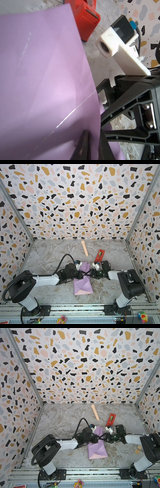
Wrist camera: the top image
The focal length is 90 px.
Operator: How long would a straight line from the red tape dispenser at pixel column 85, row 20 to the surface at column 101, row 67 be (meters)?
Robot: Somewhere around 0.114 m.
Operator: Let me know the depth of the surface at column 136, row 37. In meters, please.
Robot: Looks like 0.119 m.
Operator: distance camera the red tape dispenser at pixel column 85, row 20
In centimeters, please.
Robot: Looks like 18.7 cm.
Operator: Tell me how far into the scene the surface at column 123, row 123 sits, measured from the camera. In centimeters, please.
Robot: 23.9 cm, roughly.
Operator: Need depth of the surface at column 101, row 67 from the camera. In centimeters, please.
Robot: The camera is 25.3 cm from the surface at column 101, row 67.
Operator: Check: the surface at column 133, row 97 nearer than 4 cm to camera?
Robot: No
